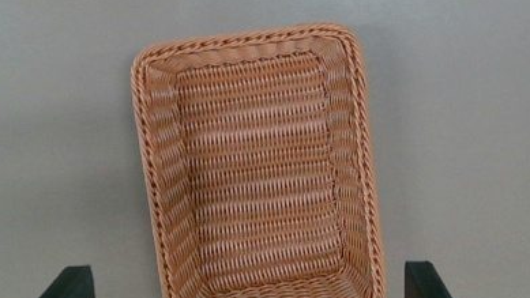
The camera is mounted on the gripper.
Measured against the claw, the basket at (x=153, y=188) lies left.
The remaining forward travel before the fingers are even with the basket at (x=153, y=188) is 398 mm.
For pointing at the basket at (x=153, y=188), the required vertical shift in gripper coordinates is down.
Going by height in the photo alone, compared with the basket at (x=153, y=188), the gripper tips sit lower.
